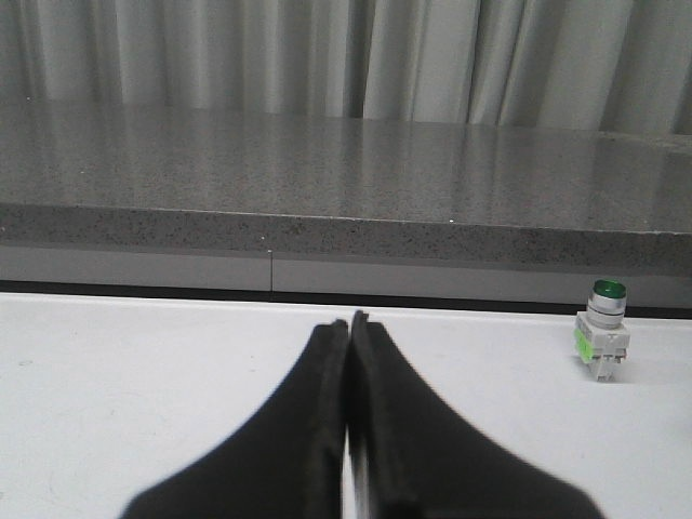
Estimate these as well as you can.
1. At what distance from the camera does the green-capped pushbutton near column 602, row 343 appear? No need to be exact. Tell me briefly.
The camera sees the green-capped pushbutton near column 602, row 343 at a depth of 17 inches.
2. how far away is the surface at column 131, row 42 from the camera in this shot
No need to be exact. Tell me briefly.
The camera sees the surface at column 131, row 42 at a depth of 41 inches.
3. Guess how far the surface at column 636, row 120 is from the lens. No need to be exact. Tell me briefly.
The range from the camera to the surface at column 636, row 120 is 46 inches.
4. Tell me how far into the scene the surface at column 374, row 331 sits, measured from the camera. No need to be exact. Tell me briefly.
From the lens, the surface at column 374, row 331 is about 5 inches away.
